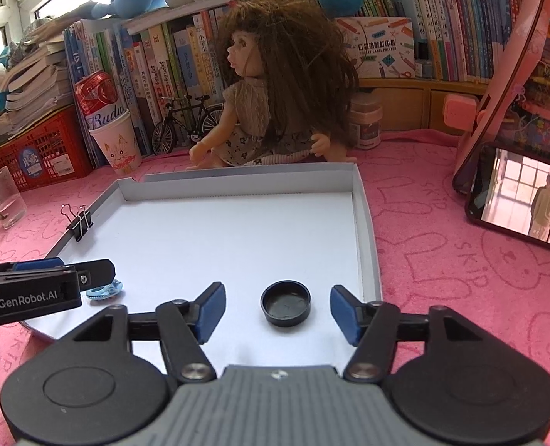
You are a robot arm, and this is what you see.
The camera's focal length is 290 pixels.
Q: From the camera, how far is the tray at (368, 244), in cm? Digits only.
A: 19.4
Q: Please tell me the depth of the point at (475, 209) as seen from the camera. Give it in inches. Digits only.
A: 8.9
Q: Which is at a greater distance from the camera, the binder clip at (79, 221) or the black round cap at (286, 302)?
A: binder clip
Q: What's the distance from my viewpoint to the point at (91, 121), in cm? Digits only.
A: 37.1
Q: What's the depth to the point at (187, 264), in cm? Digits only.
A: 24.3
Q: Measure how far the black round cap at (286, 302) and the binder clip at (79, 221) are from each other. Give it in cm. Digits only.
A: 24.6
